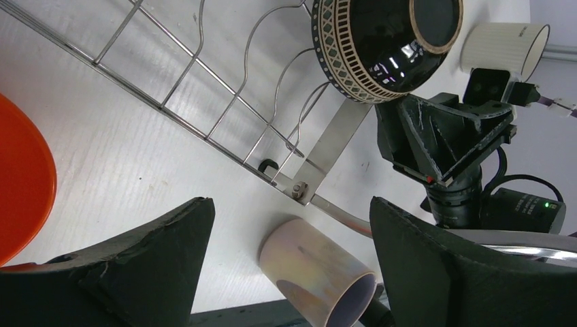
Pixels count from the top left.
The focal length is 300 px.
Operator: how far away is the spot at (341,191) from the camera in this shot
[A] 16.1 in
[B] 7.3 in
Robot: A
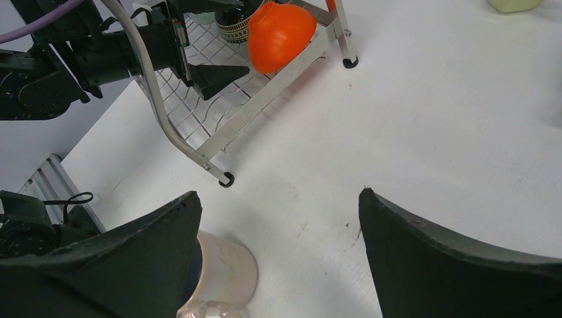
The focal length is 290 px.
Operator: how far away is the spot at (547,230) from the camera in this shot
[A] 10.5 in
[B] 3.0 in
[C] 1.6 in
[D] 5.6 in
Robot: A
